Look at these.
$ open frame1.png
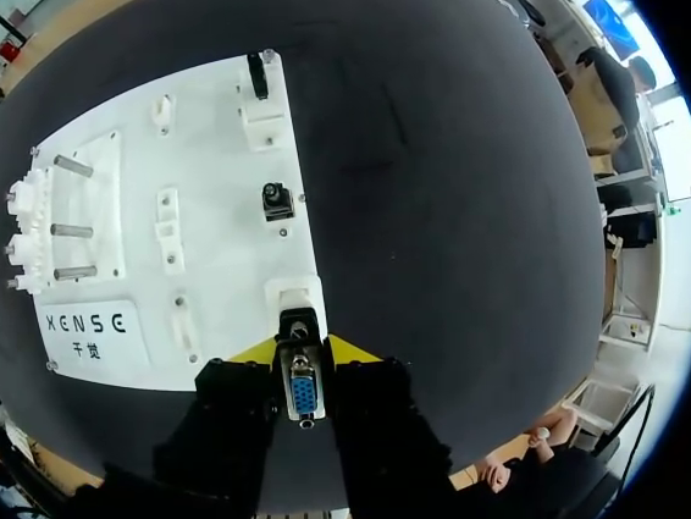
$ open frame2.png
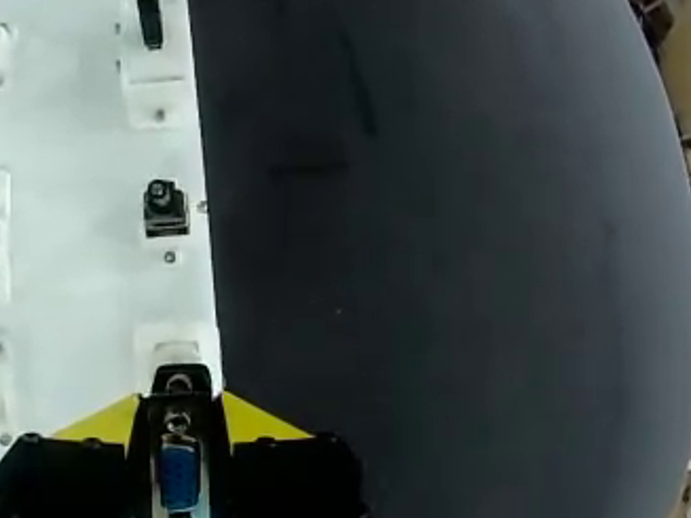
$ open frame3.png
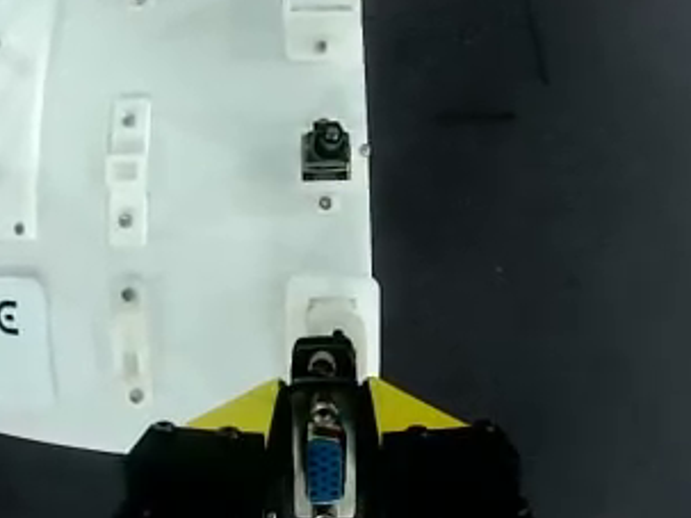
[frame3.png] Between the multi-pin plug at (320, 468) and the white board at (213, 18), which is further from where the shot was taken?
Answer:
The farther one is the white board.
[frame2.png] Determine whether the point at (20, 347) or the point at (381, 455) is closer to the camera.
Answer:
Pretty sure it's the point at (20, 347).
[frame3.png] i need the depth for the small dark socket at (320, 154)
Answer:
Roughly 15.9 cm from the viewpoint.
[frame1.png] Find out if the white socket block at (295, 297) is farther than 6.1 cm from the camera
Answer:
yep
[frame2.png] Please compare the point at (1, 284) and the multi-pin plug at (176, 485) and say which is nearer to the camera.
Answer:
The multi-pin plug at (176, 485) is nearer the lens.
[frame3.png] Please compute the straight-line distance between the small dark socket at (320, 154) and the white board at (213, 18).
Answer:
That's roughly 7.9 cm.
